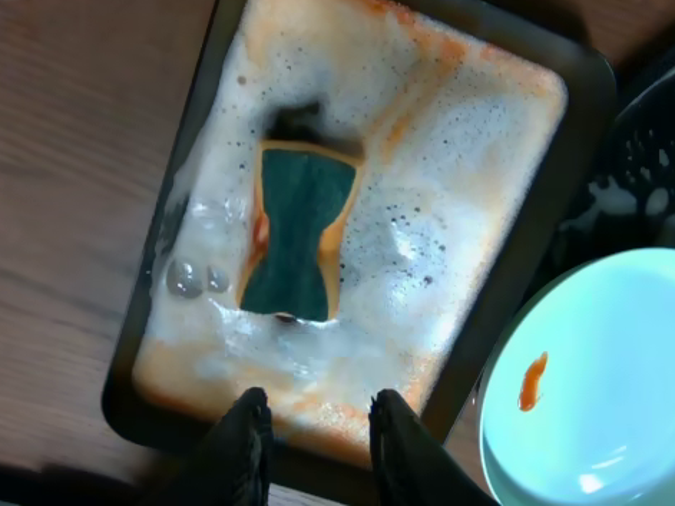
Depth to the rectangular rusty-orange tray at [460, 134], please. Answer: 24.9cm
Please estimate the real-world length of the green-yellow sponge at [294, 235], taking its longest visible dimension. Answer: 9.0cm
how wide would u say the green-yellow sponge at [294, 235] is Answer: 4.6cm
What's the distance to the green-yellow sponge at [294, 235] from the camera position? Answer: 23.7cm
